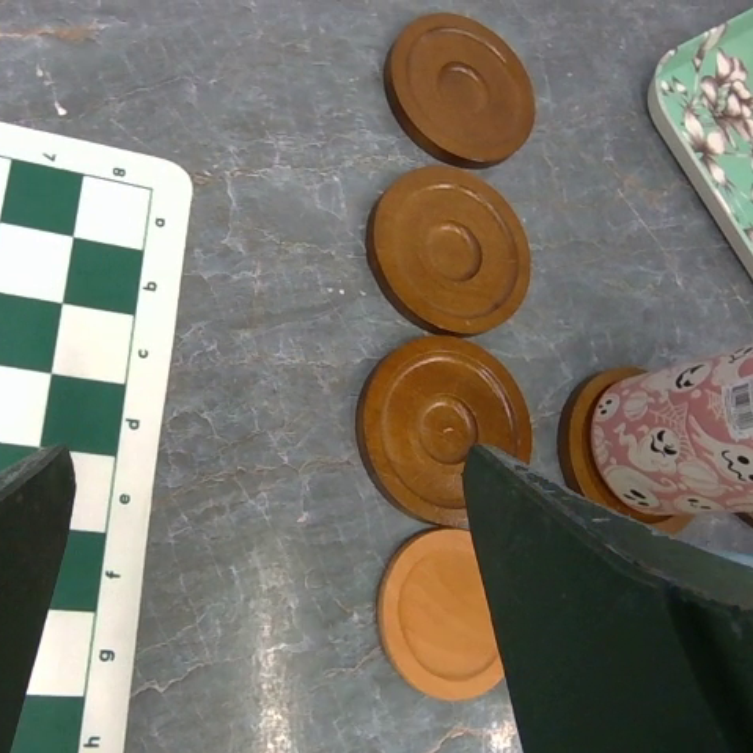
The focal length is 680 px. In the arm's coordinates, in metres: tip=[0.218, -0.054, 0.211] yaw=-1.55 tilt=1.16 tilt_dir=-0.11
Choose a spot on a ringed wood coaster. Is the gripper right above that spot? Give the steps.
Ringed wood coaster: at (444, 400)
Spot straight below the gripper: (151, 517)
Offset right in the picture ≈ 0.164 m
Offset up in the picture ≈ 0.069 m
Picture right, in the arm's axes = (cos(yaw), sin(yaw)) = (cos(-1.55), sin(-1.55)) = (0.021, -1.000)
Picture up, in the arm's axes = (-sin(yaw), cos(yaw)) = (1.000, 0.021)
Move = offset right × picture right + offset up × picture up = 0.164 × (0.021, -1.000) + 0.069 × (1.000, 0.021) = (0.072, -0.163) m
New position = tip + move = (0.218, -0.054) + (0.072, -0.163) = (0.290, -0.217) m
Distance to move = √(0.072² + (-0.163)²) = 0.178 m
Lined up (within 0.02 m)? 0.178 ≥ 0.02, so no
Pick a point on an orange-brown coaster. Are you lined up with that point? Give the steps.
Orange-brown coaster: at (434, 621)
Spot straight below the gripper: (151, 517)
Offset right in the picture ≈ 0.153 m
Offset up in the picture ≈ -0.053 m
Picture right, in the arm's axes = (cos(yaw), sin(yaw)) = (cos(-1.55), sin(-1.55)) = (0.021, -1.000)
Picture up, in the arm's axes = (-sin(yaw), cos(yaw)) = (1.000, 0.021)
Move = offset right × picture right + offset up × picture up = 0.153 × (0.021, -1.000) + (-0.053) × (1.000, 0.021) = (-0.050, -0.154) m
New position = tip + move = (0.218, -0.054) + (-0.050, -0.154) = (0.168, -0.208) m
Distance to move = √((-0.050)² + (-0.154)²) = 0.162 m
Lined up (within 0.02 m)? 0.162 ≥ 0.02, so no
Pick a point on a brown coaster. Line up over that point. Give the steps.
Brown coaster: at (448, 244)
Spot straight below the gripper: (151, 517)
Offset right in the picture ≈ 0.174 m
Offset up in the picture ≈ 0.168 m
Picture right, in the arm's axes = (cos(yaw), sin(yaw)) = (cos(-1.55), sin(-1.55)) = (0.021, -1.000)
Picture up, in the arm's axes = (-sin(yaw), cos(yaw)) = (1.000, 0.021)
Move = offset right × picture right + offset up × picture up = 0.174 × (0.021, -1.000) + 0.168 × (1.000, 0.021) = (0.172, -0.170) m
New position = tip + move = (0.218, -0.054) + (0.172, -0.170) = (0.390, -0.224) m
Distance to move = √(0.172² + (-0.170)²) = 0.242 m
Lined up to begin with (within 0.02 m)? 0.242 ≥ 0.02, so no
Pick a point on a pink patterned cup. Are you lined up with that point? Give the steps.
Pink patterned cup: at (749, 431)
Spot straight below the gripper: (151, 517)
Offset right in the picture ≈ 0.261 m
Offset up in the picture ≈ 0.037 m
Picture right, in the arm's axes = (cos(yaw), sin(yaw)) = (cos(-1.55), sin(-1.55)) = (0.021, -1.000)
Picture up, in the arm's axes = (-sin(yaw), cos(yaw)) = (1.000, 0.021)
Move = offset right × picture right + offset up × picture up = 0.261 × (0.021, -1.000) + 0.037 × (1.000, 0.021) = (0.042, -0.260) m
New position = tip + move = (0.218, -0.054) + (0.042, -0.260) = (0.260, -0.314) m
Distance to move = √(0.042² + (-0.260)²) = 0.263 m
Lined up (within 0.02 m)? 0.263 ≥ 0.02, so no
